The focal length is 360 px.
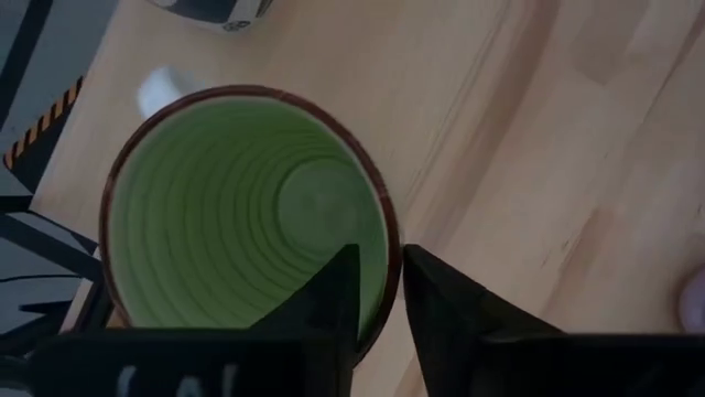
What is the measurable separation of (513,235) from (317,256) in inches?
9.95

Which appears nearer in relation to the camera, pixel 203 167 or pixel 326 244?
pixel 203 167

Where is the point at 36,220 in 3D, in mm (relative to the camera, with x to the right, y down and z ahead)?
(-189, 10, 210)

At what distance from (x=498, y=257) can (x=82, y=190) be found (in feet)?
1.103

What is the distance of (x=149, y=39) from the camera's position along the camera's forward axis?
0.199 meters

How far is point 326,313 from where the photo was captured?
0.065 m

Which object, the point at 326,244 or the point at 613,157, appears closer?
the point at 326,244

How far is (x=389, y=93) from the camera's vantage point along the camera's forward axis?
19.7 centimetres

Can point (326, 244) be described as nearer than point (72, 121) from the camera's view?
Yes

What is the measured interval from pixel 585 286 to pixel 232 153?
363mm

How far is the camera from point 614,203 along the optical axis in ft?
1.120

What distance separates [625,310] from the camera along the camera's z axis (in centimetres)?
34.7

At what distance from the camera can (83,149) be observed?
0.203 m

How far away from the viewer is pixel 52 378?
3.5 centimetres

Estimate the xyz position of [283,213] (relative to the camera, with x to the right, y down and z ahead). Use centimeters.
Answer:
(-3.2, 0.5, 15.9)

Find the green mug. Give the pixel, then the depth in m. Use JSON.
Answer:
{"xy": [248, 210], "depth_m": 0.144}

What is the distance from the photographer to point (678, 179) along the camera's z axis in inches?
13.32

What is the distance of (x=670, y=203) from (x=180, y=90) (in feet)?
1.414
